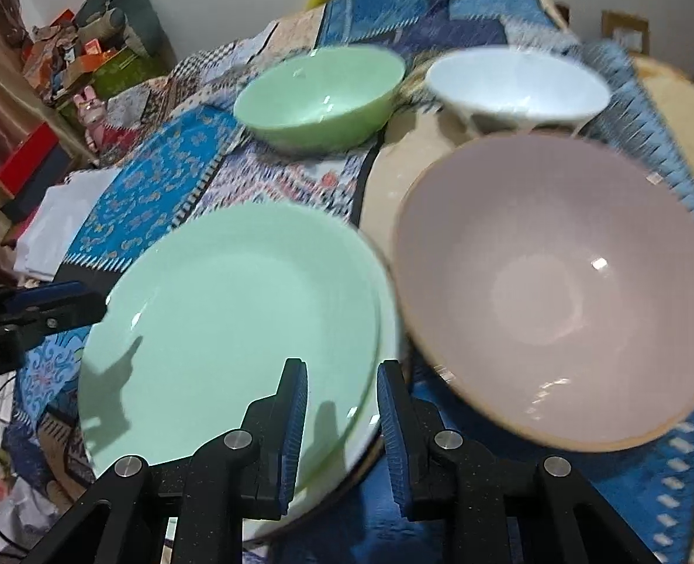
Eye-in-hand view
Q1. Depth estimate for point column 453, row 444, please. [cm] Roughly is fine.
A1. 7

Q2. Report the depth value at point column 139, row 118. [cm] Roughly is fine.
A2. 87

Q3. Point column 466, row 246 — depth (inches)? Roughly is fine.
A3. 7

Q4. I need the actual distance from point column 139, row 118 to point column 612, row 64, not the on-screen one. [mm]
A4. 1114

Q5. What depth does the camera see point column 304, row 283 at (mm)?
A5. 185

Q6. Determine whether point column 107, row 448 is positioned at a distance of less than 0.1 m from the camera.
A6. Nope

